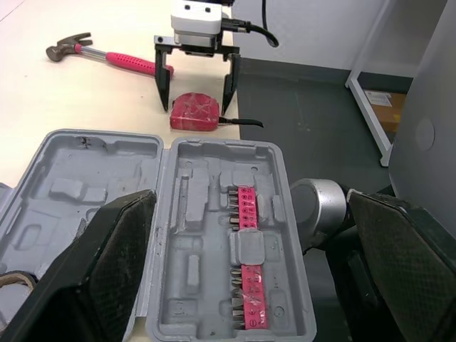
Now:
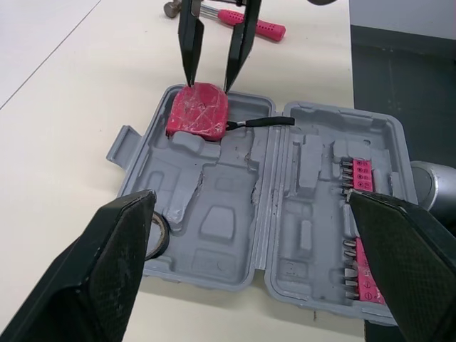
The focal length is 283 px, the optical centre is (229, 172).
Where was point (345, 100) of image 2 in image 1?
[232, 131]
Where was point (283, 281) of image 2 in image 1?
[168, 324]
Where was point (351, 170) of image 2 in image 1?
[237, 198]
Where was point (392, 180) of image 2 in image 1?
[273, 203]
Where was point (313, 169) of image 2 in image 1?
[200, 202]
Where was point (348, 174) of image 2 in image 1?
[235, 203]
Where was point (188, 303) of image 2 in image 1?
out of view
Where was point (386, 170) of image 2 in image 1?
[270, 194]
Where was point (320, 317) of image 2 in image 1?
out of view
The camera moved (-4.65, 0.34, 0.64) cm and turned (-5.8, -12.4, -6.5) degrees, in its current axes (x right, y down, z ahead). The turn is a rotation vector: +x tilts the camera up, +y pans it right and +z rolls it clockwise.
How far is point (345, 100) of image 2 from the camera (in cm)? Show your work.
Match in image 1: (232, 131)
Lens distortion: small
Without the rotation = (232, 131) rotated by (5.8, 12.4, 6.5) degrees = (302, 104)
Parallax in x = 302 - 345 = -43 px
Pixels from centre = 302 - 229 = 73 px
Depth = (focal length * move right - pixels from centre * move ahead) / parallax = (283 * (-4.65) - 73 * 0.64) / (-43) = (-1315.95 - 46.72) / (-43) = -1362.67 / (-43) = 31.7 cm
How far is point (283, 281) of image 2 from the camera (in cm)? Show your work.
Match in image 1: (168, 324)
Lens distortion: small
Without the rotation = (168, 324) rotated by (5.8, 12.4, 6.5) degrees = (217, 281)
Parallax in x = 217 - 283 = -66 px
Pixels from centre = 217 - 229 = -12 px
Depth = (focal length * move right - pixels from centre * move ahead) / parallax = (283 * (-4.65) - (-12) * 0.64) / (-66) = (-1315.95 - (-7.68)) / (-66) = -1308.27 / (-66) = 19.8 cm
